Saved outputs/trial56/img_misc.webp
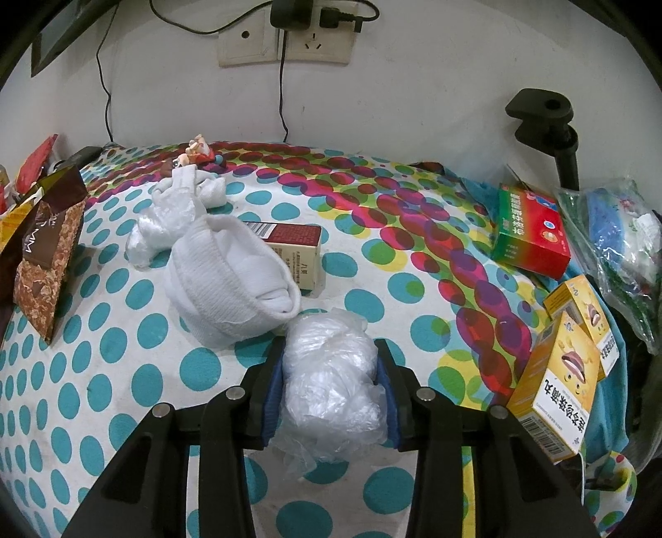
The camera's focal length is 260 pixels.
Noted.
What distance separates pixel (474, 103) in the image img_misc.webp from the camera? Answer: It's 20.3 centimetres away.
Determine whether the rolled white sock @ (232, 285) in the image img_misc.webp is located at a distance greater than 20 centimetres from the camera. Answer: no
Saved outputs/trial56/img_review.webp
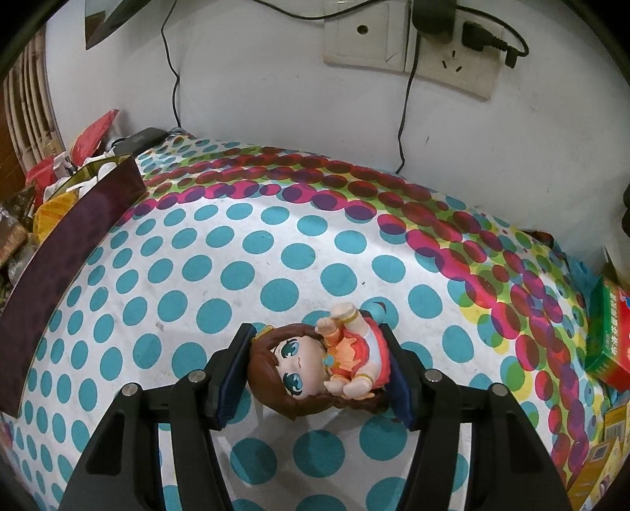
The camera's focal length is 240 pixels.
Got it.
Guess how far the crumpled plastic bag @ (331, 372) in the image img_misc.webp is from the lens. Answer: About 8.9 centimetres.
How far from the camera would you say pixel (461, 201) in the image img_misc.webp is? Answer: Approximately 24.2 centimetres.
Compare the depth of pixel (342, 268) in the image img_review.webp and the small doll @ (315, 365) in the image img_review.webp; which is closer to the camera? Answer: Looks like the small doll @ (315, 365) in the image img_review.webp.
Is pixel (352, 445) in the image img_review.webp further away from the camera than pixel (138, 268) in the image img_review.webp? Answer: no
